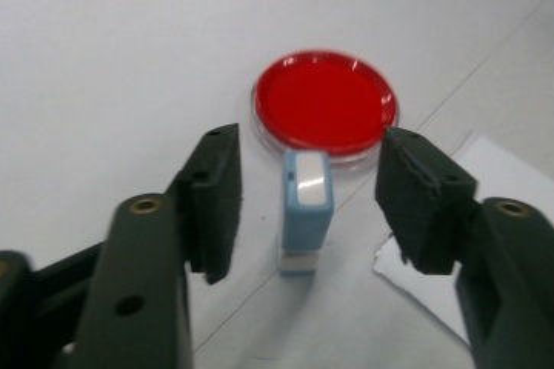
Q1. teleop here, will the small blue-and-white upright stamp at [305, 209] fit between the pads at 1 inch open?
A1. yes

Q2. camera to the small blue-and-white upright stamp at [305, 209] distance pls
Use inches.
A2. roughly 3.7 inches

